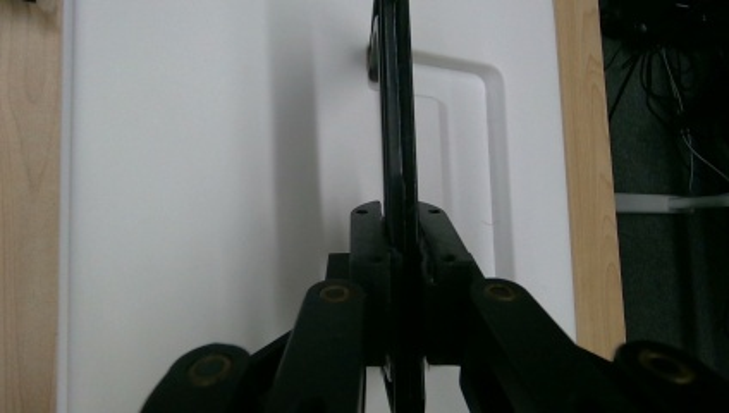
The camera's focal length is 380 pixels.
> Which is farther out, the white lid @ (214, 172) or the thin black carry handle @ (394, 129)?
The white lid is further away.
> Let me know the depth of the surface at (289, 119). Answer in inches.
The surface at (289, 119) sits about 10.5 inches away.
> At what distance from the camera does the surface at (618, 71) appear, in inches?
I'd estimate 52.1 inches.
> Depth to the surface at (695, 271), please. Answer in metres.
Maybe 1.463 metres.
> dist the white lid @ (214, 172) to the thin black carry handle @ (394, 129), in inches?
Roughly 7.3 inches.
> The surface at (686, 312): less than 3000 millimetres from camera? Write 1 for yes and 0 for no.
1
